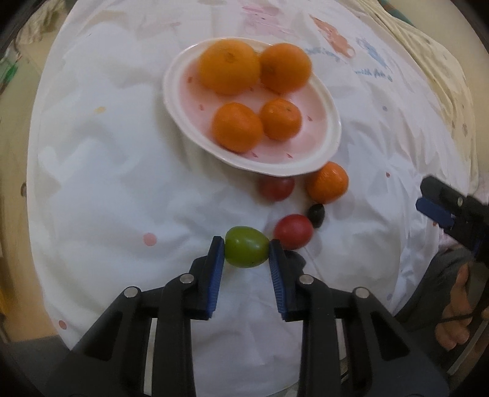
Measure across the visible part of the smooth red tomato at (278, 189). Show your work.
Real span ≈ 3.2 cm
Edge pixels: (257, 188), (293, 190)
Span in pixels = √((293 − 257)² + (190 − 188)²) = 36 px
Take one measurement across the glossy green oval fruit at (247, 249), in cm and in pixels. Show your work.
Real span ≈ 3.0 cm
Edge pixels: (247, 226), (247, 268)
Span in pixels = 268 − 226 = 42 px
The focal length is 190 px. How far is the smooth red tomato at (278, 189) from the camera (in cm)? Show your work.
Depth = focal length × real span ÷ span in pixels = 190 × 3.2 ÷ 36 = 16.9 cm
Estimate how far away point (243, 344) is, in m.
0.122
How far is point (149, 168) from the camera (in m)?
0.138
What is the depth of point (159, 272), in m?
0.124
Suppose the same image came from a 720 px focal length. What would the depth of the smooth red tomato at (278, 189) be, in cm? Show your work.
Depth = focal length × real span ÷ span in pixels = 720 × 3.2 ÷ 36 = 64.0 cm
